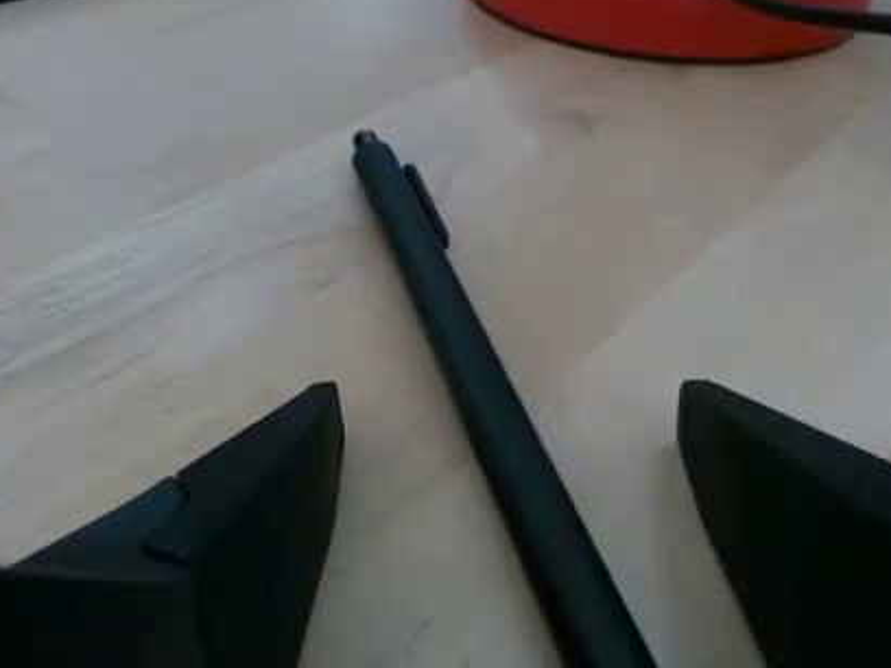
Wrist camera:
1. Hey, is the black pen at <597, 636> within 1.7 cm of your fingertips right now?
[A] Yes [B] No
B
